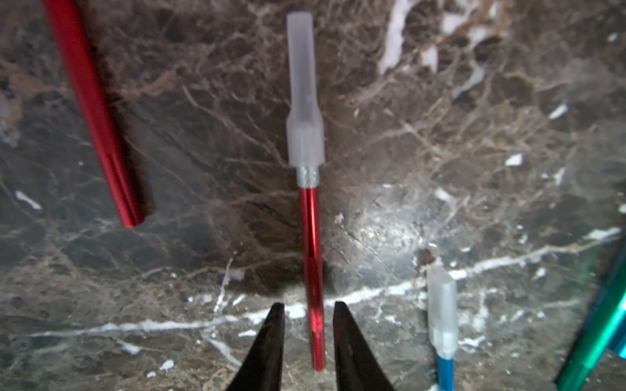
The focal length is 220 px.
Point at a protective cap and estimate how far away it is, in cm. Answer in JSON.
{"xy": [442, 284], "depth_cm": 9.2}
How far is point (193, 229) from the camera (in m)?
0.092
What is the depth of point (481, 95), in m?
0.078
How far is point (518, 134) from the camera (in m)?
0.083
